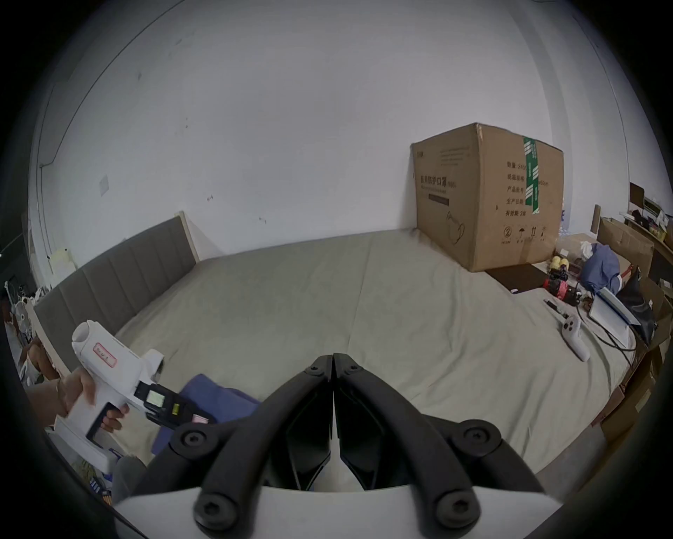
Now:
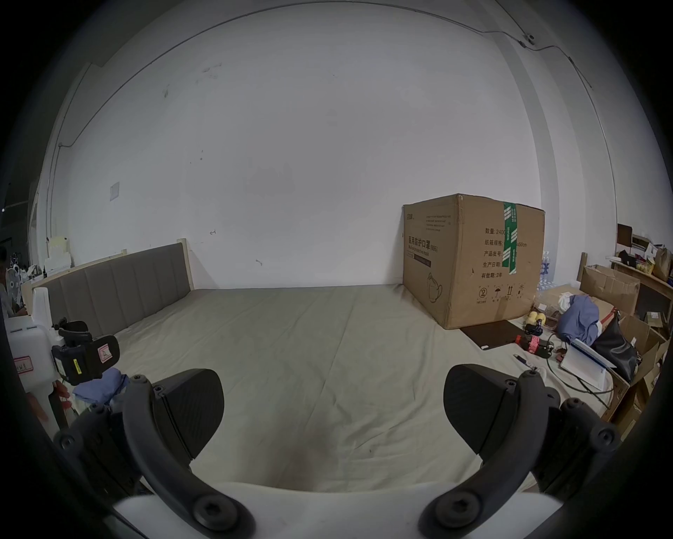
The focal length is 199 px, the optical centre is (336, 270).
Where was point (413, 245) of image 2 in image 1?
[427, 185]
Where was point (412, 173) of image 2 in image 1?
[418, 111]
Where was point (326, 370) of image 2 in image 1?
[349, 324]
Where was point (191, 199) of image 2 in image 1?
[182, 169]
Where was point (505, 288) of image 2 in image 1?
[529, 229]
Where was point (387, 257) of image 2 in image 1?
[398, 199]
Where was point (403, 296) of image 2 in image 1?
[420, 240]
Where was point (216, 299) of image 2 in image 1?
[223, 266]
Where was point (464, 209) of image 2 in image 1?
[484, 139]
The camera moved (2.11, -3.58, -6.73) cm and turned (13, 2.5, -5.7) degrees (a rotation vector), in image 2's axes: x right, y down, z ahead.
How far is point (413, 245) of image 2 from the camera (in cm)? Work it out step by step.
In image 1: (427, 185)
Lens distortion: too large to triangulate
Depth by eye ≈ 101.9 cm
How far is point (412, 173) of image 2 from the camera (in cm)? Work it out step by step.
In image 1: (418, 111)
Lens distortion: too large to triangulate
Depth by eye ≈ 108.2 cm
